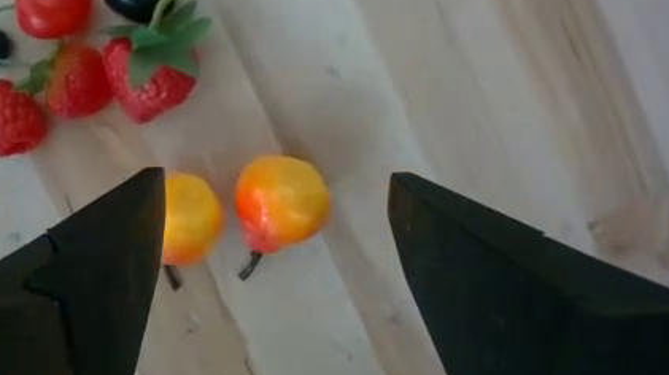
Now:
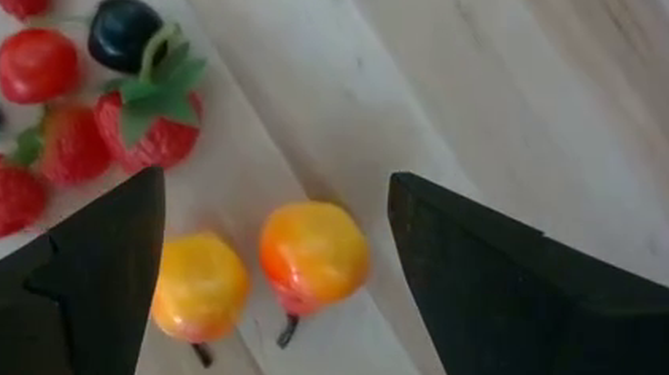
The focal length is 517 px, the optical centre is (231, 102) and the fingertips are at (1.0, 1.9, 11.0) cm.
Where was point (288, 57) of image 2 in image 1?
[281, 27]
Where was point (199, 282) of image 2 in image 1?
[178, 214]
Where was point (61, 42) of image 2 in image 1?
out of view
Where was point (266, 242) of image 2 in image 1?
[242, 187]
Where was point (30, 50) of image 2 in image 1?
out of view
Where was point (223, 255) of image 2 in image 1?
[203, 194]
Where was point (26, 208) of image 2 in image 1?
[30, 133]
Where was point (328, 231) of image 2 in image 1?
[297, 182]
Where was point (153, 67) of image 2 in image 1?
[162, 19]
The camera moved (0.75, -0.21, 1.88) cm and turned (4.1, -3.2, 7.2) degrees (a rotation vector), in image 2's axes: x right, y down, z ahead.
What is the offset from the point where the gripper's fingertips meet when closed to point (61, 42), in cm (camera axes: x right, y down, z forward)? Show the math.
Same point in image 1: out of view, so can't triangulate
Estimated depth ~ 16.1 cm
Right of the camera = (x - centre x) * depth / focal length = (61 - 231) * 16.1 / 517 = -5.3 cm
Down from the camera = (y - centre y) * depth / focal length = (42 - 102) * 16.1 / 517 = -1.9 cm
From the fingertips = (right, down, depth) - fingertips = (-5.3, -1.9, 16.1) - (1.0, 1.9, 11.0) = (-6.3, -3.8, 5.1) cm
Between the fingers? no
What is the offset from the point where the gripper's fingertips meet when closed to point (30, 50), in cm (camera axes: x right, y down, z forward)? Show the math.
Same point in image 1: out of view, so can't triangulate
Estimated depth ~ 15.8 cm
Right of the camera = (x - centre x) * depth / focal length = (30 - 231) * 15.8 / 517 = -6.1 cm
Down from the camera = (y - centre y) * depth / focal length = (50 - 102) * 15.8 / 517 = -1.6 cm
From the fingertips = (right, down, depth) - fingertips = (-6.1, -1.6, 15.8) - (1.0, 1.9, 11.0) = (-7.1, -3.5, 4.8) cm
Between the fingers? no
